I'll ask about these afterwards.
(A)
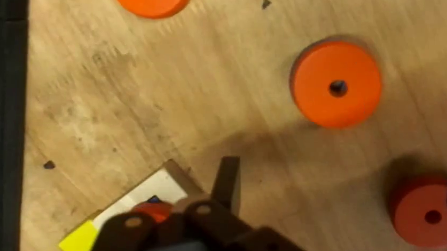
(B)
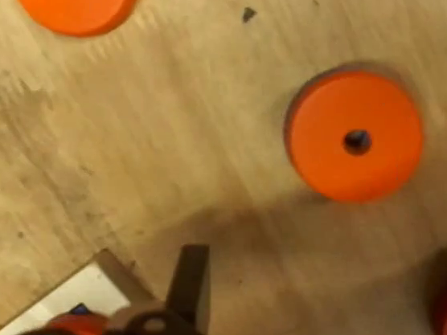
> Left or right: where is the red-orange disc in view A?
Right
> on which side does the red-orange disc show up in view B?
Right
